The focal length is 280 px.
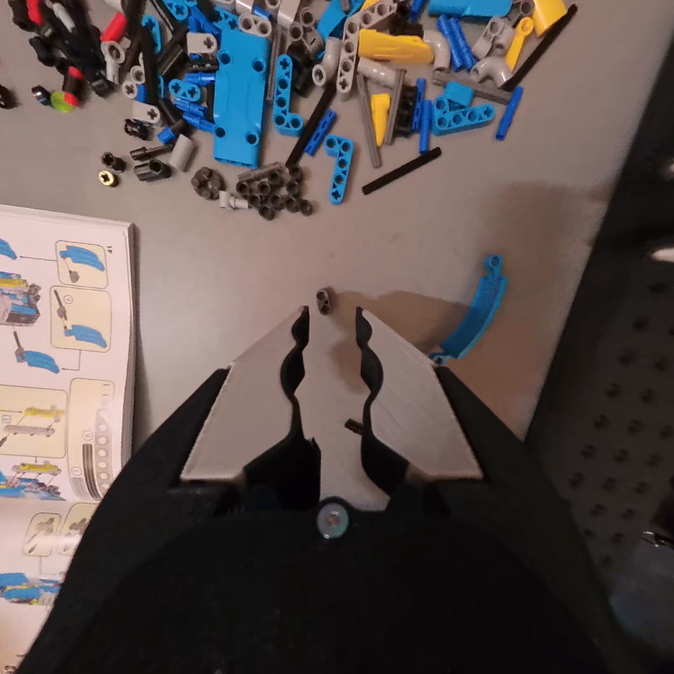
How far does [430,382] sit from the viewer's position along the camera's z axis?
8.8cm

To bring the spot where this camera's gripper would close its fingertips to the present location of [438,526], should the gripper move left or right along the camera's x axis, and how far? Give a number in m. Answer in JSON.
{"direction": "right", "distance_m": 0.018}

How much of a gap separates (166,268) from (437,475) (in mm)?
175

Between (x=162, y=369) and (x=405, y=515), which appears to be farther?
(x=162, y=369)

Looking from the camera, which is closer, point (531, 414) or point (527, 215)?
point (527, 215)

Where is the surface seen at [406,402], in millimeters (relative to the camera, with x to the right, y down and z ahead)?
(20, 19, 81)

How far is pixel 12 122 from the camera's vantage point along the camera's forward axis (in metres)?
0.146

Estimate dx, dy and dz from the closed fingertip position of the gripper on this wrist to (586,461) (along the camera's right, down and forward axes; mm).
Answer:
(161, 95, 31)

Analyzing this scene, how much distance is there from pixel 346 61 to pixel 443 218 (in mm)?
93

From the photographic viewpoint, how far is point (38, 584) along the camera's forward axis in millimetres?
189

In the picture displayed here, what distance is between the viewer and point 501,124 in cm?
15.2

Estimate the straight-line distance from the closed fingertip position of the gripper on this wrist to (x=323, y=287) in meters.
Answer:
0.027

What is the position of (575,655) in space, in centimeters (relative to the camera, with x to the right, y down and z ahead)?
(3.2, 4.3, 3.8)

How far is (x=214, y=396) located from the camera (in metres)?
0.083

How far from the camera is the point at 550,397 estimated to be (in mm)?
187

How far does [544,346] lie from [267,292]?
0.600 ft

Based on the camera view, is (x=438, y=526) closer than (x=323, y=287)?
Yes

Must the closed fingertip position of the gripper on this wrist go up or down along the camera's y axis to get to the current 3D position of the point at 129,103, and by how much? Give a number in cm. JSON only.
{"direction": "up", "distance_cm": 10.7}

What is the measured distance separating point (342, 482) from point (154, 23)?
0.280 metres

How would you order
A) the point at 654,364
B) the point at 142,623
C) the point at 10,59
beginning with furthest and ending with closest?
the point at 654,364
the point at 10,59
the point at 142,623

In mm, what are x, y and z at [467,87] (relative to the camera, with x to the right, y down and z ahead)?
(67, -128, 145)

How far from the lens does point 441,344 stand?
0.183 meters

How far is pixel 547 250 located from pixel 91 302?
27.4 cm

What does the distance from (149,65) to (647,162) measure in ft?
0.861

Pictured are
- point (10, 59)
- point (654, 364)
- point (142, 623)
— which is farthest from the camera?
point (654, 364)

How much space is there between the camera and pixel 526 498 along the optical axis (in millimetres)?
59

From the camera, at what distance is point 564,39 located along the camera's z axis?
0.148 metres
